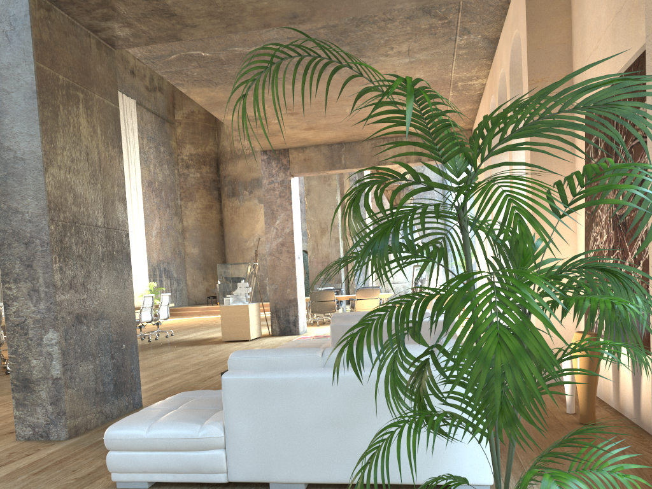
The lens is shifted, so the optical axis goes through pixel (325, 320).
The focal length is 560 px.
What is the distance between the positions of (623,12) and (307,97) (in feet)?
17.7

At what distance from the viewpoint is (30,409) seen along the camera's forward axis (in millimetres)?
4212

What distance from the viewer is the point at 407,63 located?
24.0 feet

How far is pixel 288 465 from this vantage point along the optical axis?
287cm

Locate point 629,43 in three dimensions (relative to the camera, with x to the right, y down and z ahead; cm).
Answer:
(196, -178, 361)

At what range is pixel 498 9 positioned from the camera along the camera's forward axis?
594 centimetres

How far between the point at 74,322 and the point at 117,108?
2069mm

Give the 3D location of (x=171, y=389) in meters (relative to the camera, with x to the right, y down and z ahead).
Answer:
(-1.68, 0.75, 6.09)

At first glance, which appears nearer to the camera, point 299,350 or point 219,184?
point 299,350

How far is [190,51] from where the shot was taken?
21.5 feet

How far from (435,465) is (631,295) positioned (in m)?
1.50

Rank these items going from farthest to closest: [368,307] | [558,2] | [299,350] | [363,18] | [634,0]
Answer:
[368,307], [363,18], [558,2], [634,0], [299,350]

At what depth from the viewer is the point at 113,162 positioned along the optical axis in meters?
4.95

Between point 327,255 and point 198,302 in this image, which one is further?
point 198,302

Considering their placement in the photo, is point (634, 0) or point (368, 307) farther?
point (368, 307)

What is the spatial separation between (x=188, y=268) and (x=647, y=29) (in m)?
25.5

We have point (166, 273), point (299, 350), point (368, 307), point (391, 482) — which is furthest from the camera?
point (166, 273)

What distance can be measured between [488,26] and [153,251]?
19441 millimetres

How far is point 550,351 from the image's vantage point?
4.25 ft

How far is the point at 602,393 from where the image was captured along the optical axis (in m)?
4.50

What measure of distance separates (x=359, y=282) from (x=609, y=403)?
13.4m

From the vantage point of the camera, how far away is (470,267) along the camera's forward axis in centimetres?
177

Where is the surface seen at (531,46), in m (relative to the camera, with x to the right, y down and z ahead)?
(1.84, -2.45, 5.01)
